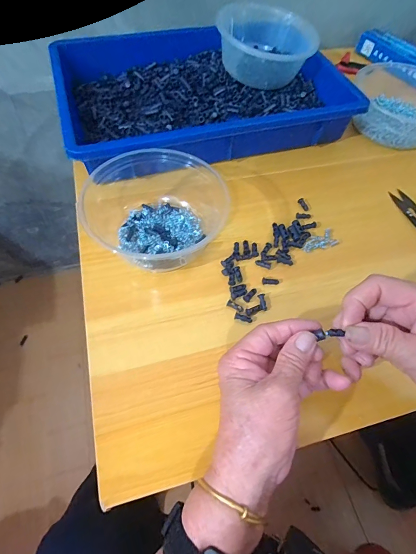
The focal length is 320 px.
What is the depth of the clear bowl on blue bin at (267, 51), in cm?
46.3
